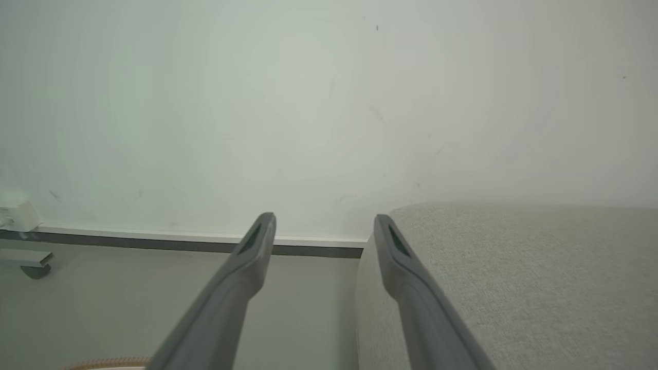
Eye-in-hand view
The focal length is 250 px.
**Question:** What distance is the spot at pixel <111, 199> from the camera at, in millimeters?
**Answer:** 695 mm.

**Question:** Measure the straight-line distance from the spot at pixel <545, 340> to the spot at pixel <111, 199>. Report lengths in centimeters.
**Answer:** 94.5 cm.

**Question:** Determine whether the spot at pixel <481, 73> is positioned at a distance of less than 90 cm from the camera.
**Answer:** Yep.

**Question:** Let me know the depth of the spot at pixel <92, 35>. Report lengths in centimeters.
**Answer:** 49.3 cm.

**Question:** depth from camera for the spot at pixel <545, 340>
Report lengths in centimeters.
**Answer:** 19.9 cm.

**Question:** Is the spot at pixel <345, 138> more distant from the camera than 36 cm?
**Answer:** Yep.

